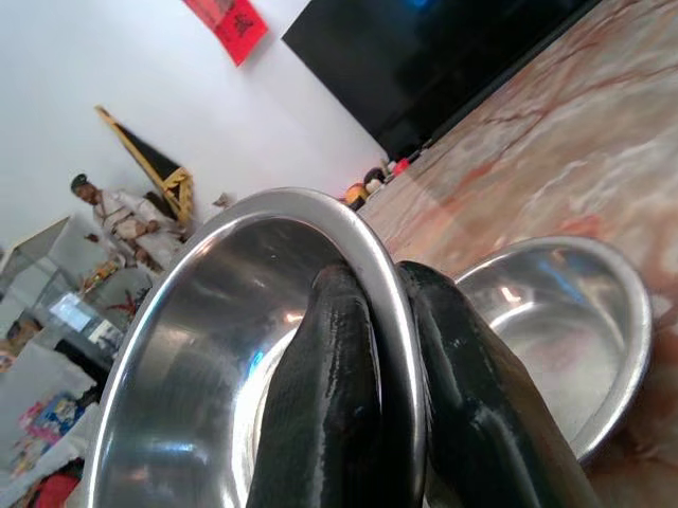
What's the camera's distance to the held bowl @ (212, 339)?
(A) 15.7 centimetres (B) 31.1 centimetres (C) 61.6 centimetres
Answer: (A)
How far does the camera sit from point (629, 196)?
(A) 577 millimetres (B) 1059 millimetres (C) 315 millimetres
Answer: (C)
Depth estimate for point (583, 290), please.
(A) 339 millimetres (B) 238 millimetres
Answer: (B)
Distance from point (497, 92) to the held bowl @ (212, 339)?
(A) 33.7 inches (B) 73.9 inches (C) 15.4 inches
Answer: (A)
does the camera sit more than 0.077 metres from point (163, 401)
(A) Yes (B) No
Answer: (A)
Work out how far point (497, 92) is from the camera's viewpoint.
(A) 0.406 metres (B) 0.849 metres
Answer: (B)
